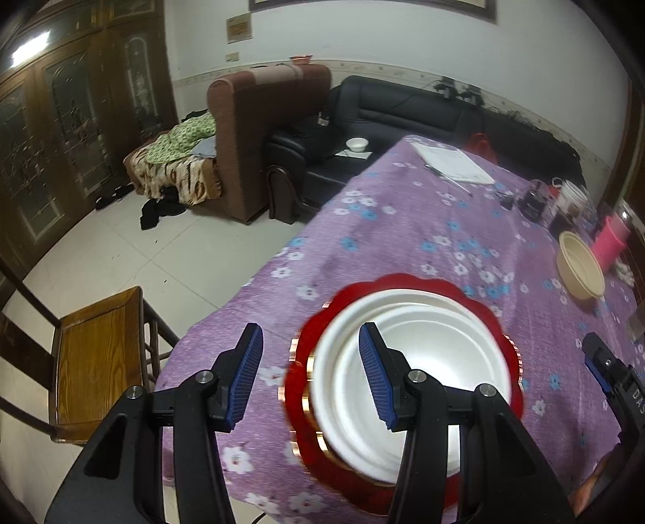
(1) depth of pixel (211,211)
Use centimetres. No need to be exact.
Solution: Roughly 164 cm.
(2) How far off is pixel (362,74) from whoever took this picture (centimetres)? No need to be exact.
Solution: Roughly 139 cm.
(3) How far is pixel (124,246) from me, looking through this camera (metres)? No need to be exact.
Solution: Roughly 1.45 m.
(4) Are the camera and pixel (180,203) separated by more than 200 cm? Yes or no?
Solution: No.
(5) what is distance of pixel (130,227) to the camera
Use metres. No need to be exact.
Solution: Roughly 1.59 m.
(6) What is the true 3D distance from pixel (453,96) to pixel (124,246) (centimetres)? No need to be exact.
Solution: Roughly 247 cm.
